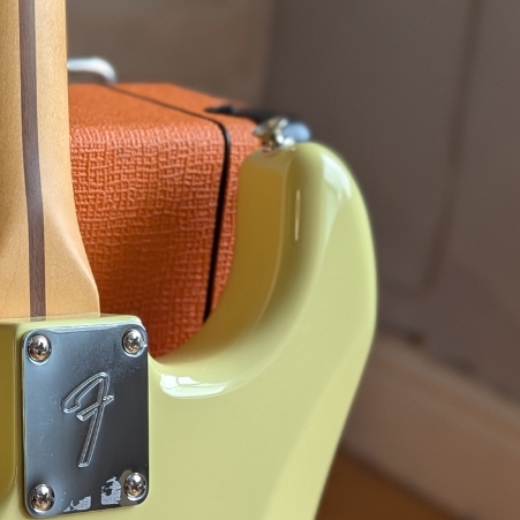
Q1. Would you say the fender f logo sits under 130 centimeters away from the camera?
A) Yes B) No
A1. A

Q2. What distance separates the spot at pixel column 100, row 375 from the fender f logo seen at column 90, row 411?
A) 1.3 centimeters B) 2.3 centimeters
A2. A

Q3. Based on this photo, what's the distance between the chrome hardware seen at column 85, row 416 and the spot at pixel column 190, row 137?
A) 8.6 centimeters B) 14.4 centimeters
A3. B

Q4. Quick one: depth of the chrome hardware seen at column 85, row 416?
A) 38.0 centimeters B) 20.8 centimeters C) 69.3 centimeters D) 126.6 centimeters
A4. C

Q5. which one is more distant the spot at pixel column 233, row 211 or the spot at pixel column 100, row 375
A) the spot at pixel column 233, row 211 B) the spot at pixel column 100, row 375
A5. A

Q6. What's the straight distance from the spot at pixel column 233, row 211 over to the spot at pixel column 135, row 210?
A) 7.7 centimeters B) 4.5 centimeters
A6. B

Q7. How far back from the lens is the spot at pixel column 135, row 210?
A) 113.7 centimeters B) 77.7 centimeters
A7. B

